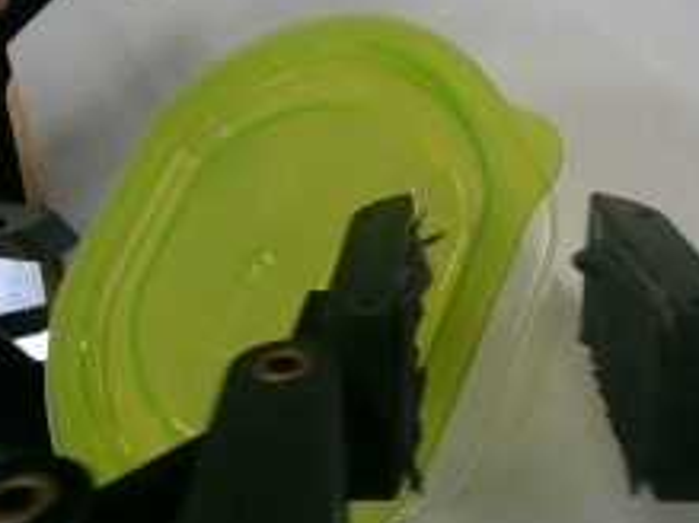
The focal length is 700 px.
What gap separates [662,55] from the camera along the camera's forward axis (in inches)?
6.43

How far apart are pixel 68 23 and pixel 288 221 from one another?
0.28 m

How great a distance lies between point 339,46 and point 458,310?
7.5 cm

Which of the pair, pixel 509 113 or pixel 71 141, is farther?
pixel 71 141

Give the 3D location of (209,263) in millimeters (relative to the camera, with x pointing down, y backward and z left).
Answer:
(0, -143, 27)

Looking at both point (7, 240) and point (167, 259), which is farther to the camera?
point (7, 240)

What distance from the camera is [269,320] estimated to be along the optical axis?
0.348 feet

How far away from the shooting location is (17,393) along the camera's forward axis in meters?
0.45

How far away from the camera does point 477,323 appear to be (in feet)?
0.27

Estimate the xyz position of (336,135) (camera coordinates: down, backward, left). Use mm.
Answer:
(-24, -134, 2)

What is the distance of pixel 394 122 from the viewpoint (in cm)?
12.6

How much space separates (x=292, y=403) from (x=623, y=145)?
126 millimetres

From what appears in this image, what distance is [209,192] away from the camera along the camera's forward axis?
0.15 meters

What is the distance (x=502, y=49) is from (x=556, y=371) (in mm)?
96

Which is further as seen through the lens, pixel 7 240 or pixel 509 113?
pixel 7 240

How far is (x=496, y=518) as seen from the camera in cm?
15.0

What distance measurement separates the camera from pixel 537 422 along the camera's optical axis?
0.15 m

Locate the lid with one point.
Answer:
(247, 247)
